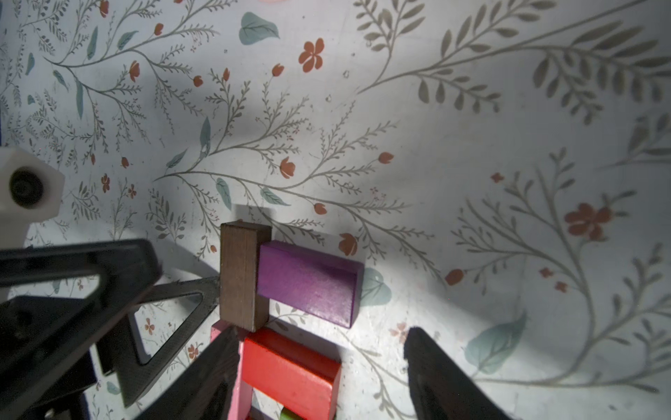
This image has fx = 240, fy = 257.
[request] 6 cm forward along the gripper axis — would that still leave it short of the short purple rectangular block at <308, 284>? Answer yes or no.
[reply] No
[request] Determine if the end effector, advanced 3 cm along its pointing direction, would still be short of the dark brown rectangular block at <241, 277>. Answer yes or no.
[reply] Yes
[request] Which direction, left or right, aligns the end effector with the dark brown rectangular block at <241, 277>?
[reply] left
[request] Sideways move to line up with the short purple rectangular block at <308, 284>, please. Report lengths in centimeters.
[reply] 1.0 to the left
